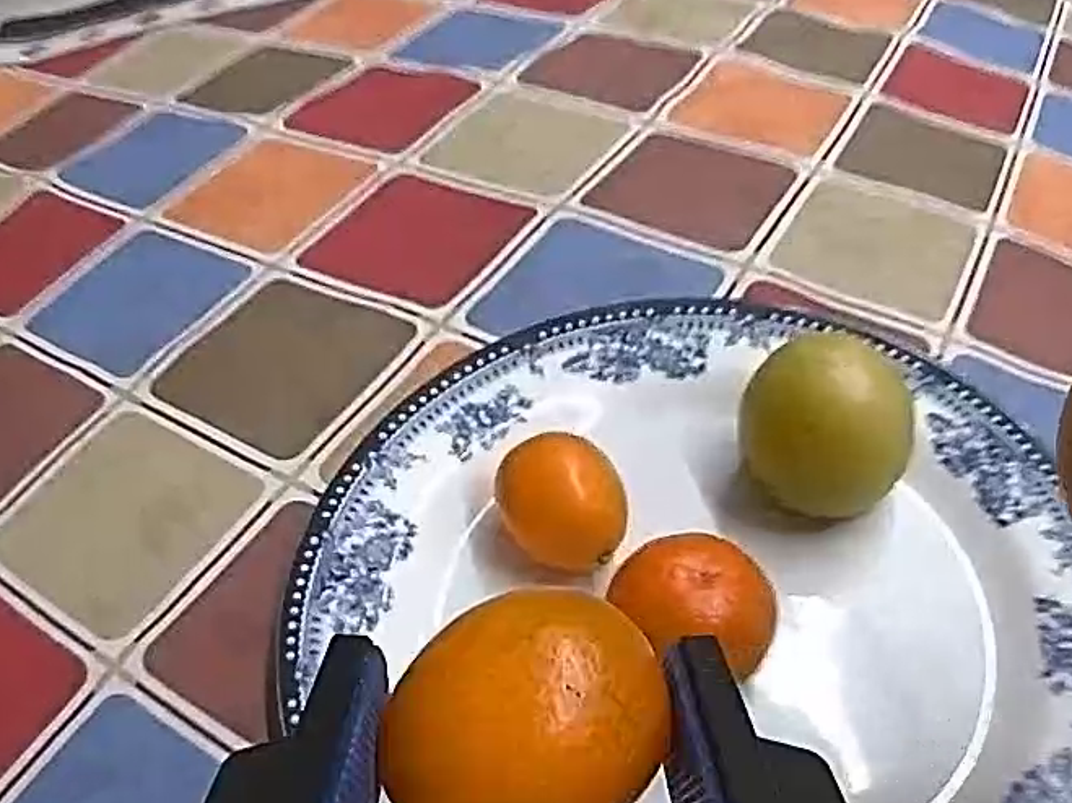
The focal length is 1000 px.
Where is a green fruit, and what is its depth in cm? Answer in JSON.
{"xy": [827, 410], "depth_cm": 24.5}
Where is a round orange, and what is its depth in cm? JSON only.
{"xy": [682, 585], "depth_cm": 21.6}
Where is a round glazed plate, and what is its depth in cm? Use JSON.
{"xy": [954, 659], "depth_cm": 23.2}
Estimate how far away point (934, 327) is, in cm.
32.1
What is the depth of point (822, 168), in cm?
38.9
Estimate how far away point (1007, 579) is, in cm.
24.2
